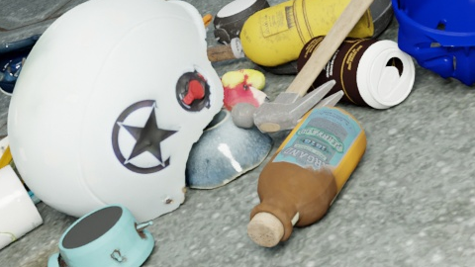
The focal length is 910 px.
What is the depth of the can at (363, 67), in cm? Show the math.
Opposite edges: (297, 67), (415, 74)
Real size ≈ 12.8 cm
Size in pixels = √((415 - 297)² + (74 - 67)²) = 118 px
Depth = focal length · real size / size in pixels = 910 · 12.8 / 118 = 98.7 cm
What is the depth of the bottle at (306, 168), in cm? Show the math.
Opposite edges: (346, 112), (258, 245)
Real size ≈ 14.3 cm
Size in pixels = √((346 - 258)² + (245 - 112)²) = 159 px
Depth = focal length · real size / size in pixels = 910 · 14.3 / 159 = 81.8 cm
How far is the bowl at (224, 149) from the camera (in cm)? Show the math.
Opposite edges: (236, 125), (191, 188)
Real size ≈ 8.4 cm
Size in pixels = √((236 - 191)² + (188 - 125)²) = 77 px
Depth = focal length · real size / size in pixels = 910 · 8.4 / 77 = 99.3 cm
